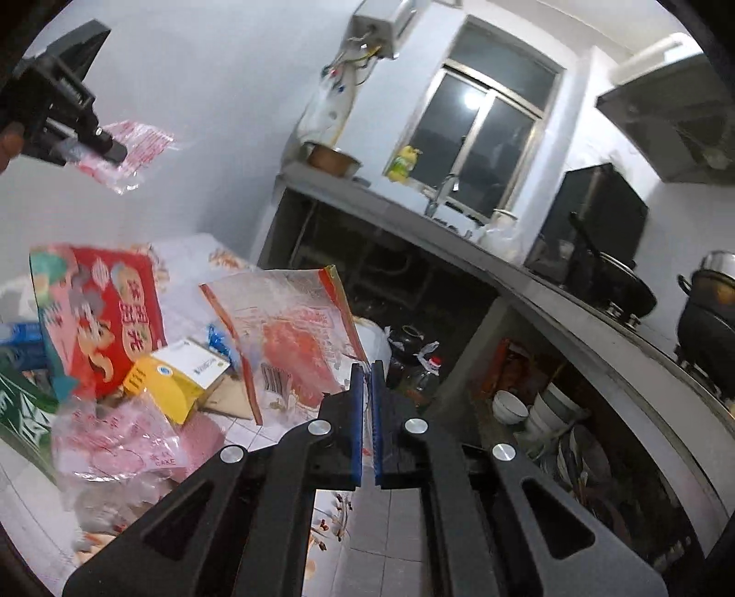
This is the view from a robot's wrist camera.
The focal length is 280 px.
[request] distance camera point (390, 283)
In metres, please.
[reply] I'd say 1.441 metres.
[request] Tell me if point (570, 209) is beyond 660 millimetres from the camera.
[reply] Yes
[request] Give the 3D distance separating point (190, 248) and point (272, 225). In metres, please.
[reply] Just about 0.607 metres.
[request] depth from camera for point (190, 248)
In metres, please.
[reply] Approximately 0.598 metres.
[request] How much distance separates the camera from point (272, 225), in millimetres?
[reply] Close to 1169 millimetres.
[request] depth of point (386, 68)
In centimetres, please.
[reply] Its depth is about 124.6 centimetres.
